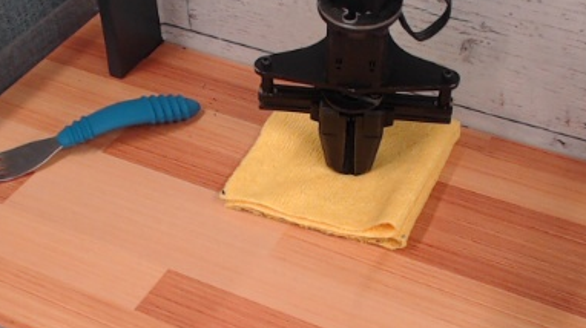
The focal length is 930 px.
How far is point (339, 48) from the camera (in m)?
0.445
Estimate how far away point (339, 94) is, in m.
0.485
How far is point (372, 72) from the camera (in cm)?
45.4
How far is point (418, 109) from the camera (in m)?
0.478
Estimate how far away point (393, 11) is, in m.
0.427
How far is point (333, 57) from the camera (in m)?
0.450
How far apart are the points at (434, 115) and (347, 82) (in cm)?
5.2
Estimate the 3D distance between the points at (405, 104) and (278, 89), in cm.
6.7
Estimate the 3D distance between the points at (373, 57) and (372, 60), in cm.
0.2
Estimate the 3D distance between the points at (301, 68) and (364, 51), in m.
0.040
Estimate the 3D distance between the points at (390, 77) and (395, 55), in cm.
1.7
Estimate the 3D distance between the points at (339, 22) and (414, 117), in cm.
8.0
